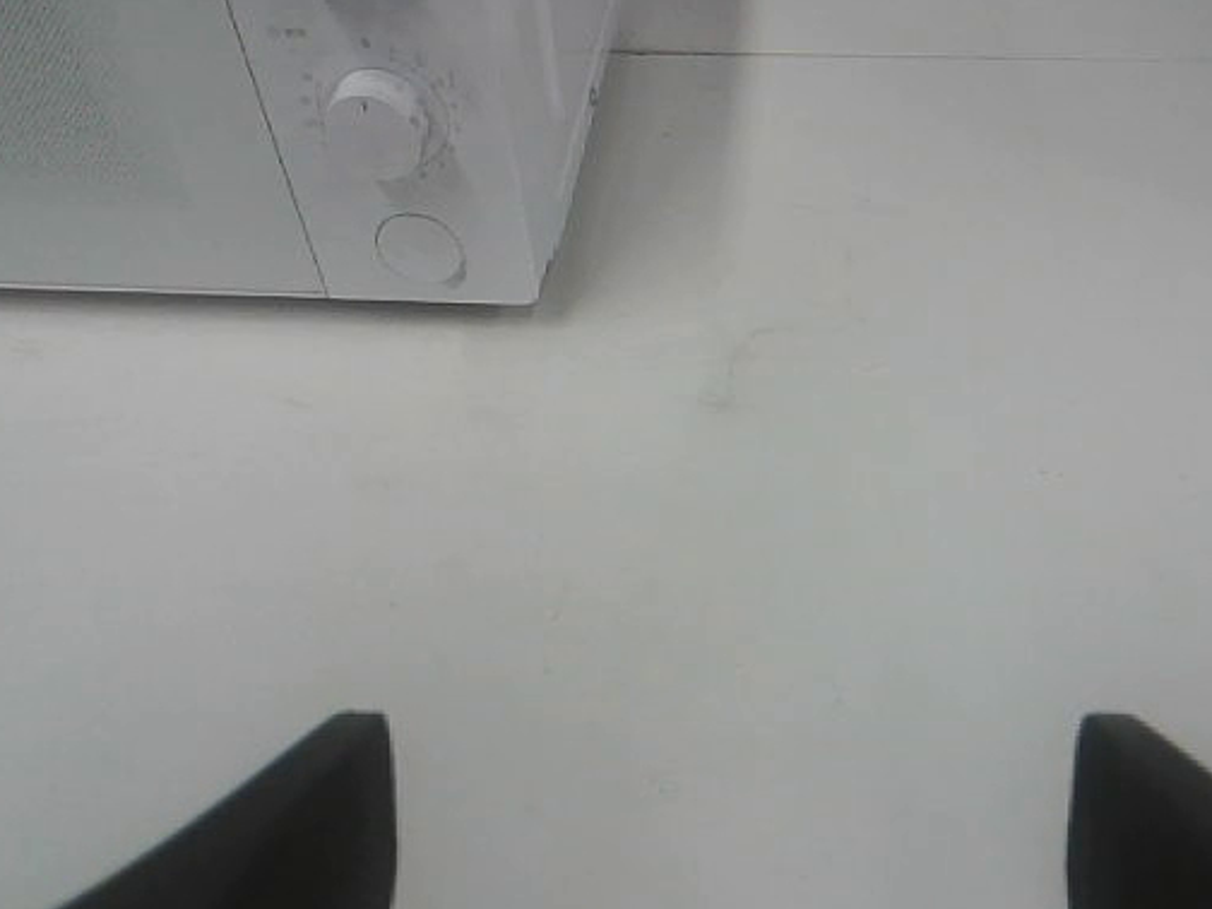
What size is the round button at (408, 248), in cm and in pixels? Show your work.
Real span ≈ 3.5 cm
Edge pixels: (378, 248), (460, 248)
Span in the image = 460 − 378 = 82 px
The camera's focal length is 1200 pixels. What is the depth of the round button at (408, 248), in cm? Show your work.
Distance from the camera = focal length × real span ÷ span in the image = 1200 × 3.5 ÷ 82 = 51.2 cm
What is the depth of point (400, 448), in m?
0.495
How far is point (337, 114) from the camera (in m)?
0.444
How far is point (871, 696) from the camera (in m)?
0.412
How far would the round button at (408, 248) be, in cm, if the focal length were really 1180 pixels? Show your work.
Distance from the camera = focal length × real span ÷ span in the image = 1180 × 3.5 ÷ 82 = 50.4 cm
